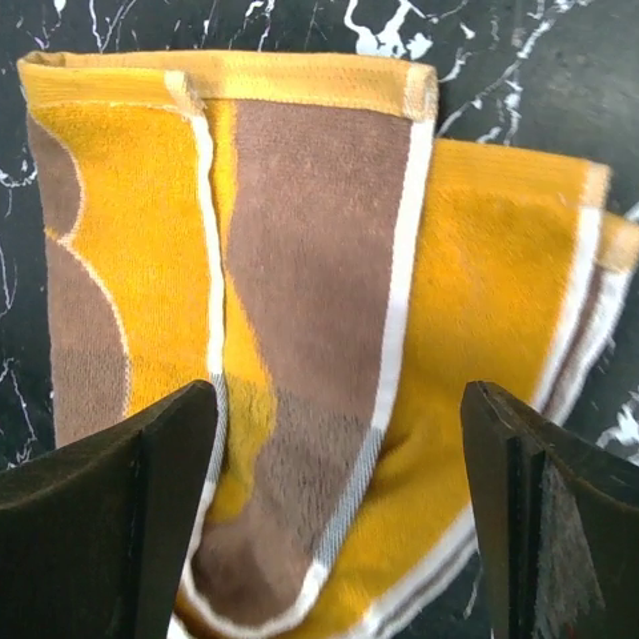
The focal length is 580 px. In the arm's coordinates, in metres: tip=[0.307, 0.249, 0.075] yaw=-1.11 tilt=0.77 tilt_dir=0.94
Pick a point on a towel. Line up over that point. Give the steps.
Towel: pixel (354, 302)
Going straight down, the gripper lands at: (388, 356)
Offset right in the picture ≈ -0.013 m
Offset up in the picture ≈ 0.017 m
Picture right, in the arm's axes = (cos(yaw), sin(yaw)) = (cos(-1.11), sin(-1.11)) = (0.445, -0.896)
Picture up, in the arm's axes = (-sin(yaw), cos(yaw)) = (0.896, 0.445)
Move = offset right * picture right + offset up * picture up = -0.013 * (0.445, -0.896) + 0.017 * (0.896, 0.445) = (0.009, 0.019) m
New position = tip + move = (0.307, 0.249) + (0.009, 0.019) = (0.316, 0.268) m
Length of the move = sqrt(0.009^2 + 0.019^2) = 0.021 m
Lined up to begin with (within 0.02 m)? 0.021 >= 0.02, so no
